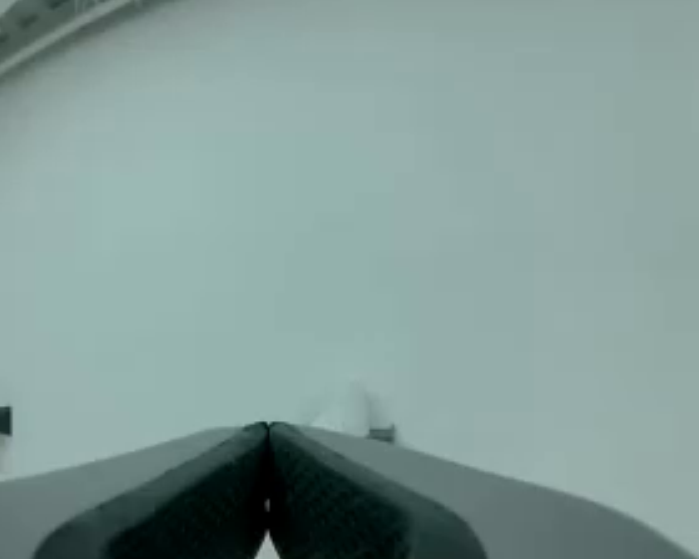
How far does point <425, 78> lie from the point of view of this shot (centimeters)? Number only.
83.5
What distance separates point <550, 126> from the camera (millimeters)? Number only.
770
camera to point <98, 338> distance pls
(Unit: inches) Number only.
33.3
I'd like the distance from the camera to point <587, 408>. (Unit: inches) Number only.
26.5
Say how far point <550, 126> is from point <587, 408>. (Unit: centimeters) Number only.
58.0
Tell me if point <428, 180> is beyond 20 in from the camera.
yes
